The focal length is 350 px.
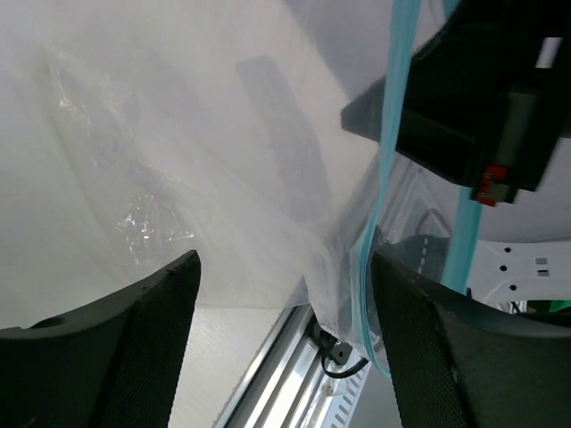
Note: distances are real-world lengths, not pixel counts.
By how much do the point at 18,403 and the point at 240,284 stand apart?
11.74 inches

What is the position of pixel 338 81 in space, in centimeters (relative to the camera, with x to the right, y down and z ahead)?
(8.5, -20.5, 55.0)

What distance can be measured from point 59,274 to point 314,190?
29.6 centimetres

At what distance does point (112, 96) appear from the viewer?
303 mm

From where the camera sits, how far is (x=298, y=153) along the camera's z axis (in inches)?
17.60

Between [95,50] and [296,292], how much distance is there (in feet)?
1.01

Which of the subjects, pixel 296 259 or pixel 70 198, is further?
pixel 296 259

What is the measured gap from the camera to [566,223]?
0.56 m

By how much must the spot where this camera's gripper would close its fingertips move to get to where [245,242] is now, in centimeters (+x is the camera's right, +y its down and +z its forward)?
(-3.9, 1.5, 21.5)

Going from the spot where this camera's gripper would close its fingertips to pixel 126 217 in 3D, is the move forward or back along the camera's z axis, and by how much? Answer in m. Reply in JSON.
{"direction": "forward", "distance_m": 0.140}

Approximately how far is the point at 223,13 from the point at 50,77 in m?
0.22

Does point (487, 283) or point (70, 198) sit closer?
point (70, 198)

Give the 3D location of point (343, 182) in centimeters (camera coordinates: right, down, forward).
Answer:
(8.4, -4.1, 50.0)

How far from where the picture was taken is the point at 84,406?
0.222 ft

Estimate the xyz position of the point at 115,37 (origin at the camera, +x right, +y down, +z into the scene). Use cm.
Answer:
(-15.4, -15.8, 31.7)

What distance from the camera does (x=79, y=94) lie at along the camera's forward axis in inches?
11.24

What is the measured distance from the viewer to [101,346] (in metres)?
0.07

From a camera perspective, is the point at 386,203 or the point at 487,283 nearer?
the point at 487,283

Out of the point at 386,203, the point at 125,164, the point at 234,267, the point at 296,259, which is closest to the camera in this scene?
the point at 125,164

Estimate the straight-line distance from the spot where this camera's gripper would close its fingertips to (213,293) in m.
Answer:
0.20

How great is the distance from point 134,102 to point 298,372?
0.32m

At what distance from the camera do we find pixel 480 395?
0.07 metres

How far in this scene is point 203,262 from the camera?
328 mm

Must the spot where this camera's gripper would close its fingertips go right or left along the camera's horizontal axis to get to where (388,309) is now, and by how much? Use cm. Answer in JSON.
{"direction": "right", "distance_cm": 3.9}

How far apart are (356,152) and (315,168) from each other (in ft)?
0.36

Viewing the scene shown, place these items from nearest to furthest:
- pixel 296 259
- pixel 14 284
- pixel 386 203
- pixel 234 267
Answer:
pixel 14 284, pixel 234 267, pixel 296 259, pixel 386 203

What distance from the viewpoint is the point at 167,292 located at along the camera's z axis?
0.11 metres
